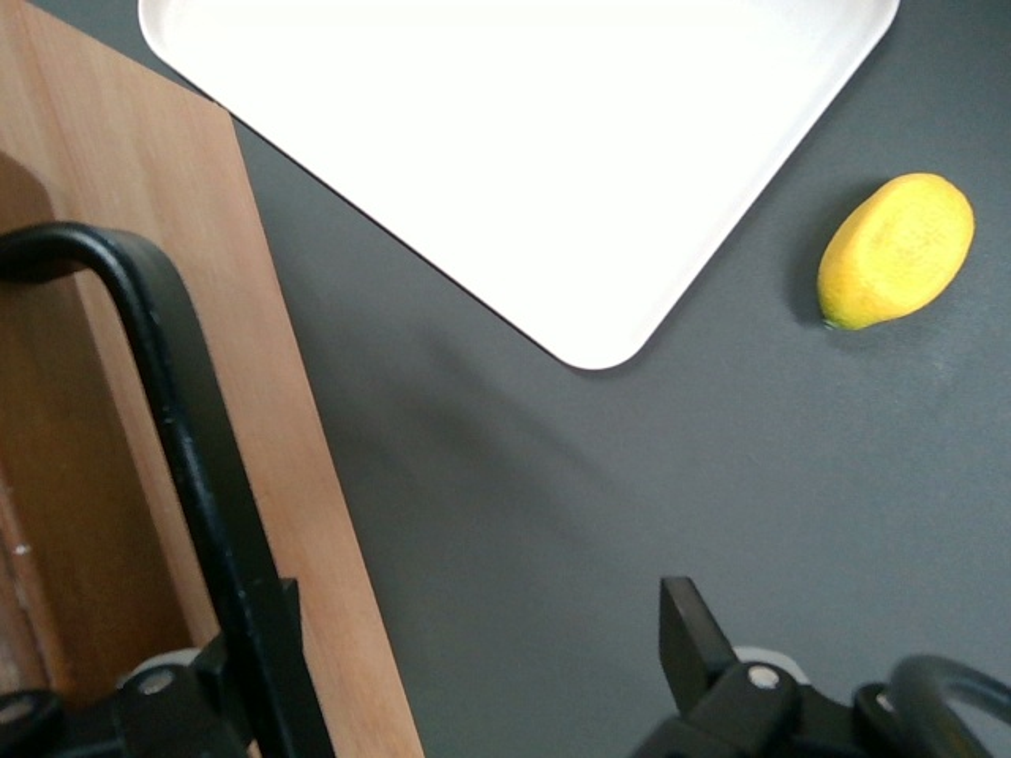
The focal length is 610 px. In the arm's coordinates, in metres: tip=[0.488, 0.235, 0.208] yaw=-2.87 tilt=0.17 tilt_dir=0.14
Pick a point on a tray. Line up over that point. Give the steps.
Tray: at (566, 153)
Going straight down, the gripper lands at: (560, 426)
Gap right in the image ≈ 0.006 m
Gap up in the image ≈ 0.161 m
Image right, in the arm's axes = (cos(yaw), sin(yaw)) = (cos(-2.87), sin(-2.87)) = (-0.963, -0.268)
Image up, in the arm's axes = (-sin(yaw), cos(yaw)) = (0.268, -0.963)
Move = gap right × image right + gap up × image up = 0.006 × (-0.963, -0.268) + 0.161 × (0.268, -0.963) = (0.037, -0.157) m
Target = tip + move = (0.488, 0.235) + (0.037, -0.157) = (0.525, 0.078) m
Distance to move = √(0.037² + (-0.157)²) = 0.161 m
Already lined up (within 0.02 m)? 0.161 ≥ 0.02, so no
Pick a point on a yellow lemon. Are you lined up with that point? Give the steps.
Yellow lemon: at (893, 256)
Going straight down, the gripper lands at: (560, 426)
Gap right in the image ≈ 0.167 m
Gap up in the image ≈ 0.093 m
Image right, in the arm's axes = (cos(yaw), sin(yaw)) = (cos(-2.87), sin(-2.87)) = (-0.963, -0.268)
Image up, in the arm's axes = (-sin(yaw), cos(yaw)) = (0.268, -0.963)
Move = gap right × image right + gap up × image up = 0.167 × (-0.963, -0.268) + 0.093 × (0.268, -0.963) = (-0.136, -0.134) m
Target = tip + move = (0.488, 0.235) + (-0.136, -0.134) = (0.352, 0.101) m
Distance to move = √((-0.136)² + (-0.134)²) = 0.191 m
Lined up (within 0.02 m)? 0.191 ≥ 0.02, so no
